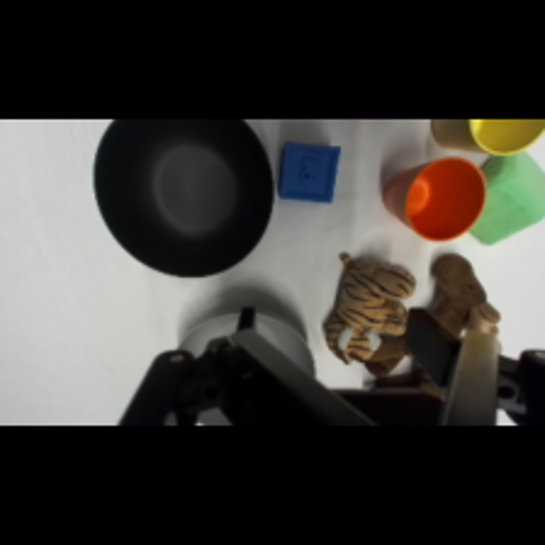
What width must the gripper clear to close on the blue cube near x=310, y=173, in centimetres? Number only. 6
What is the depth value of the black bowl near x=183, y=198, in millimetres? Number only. 353
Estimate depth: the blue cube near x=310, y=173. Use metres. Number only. 0.30
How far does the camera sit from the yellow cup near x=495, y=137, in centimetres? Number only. 32
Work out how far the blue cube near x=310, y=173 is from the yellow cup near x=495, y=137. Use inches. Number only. 8
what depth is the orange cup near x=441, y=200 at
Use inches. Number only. 13
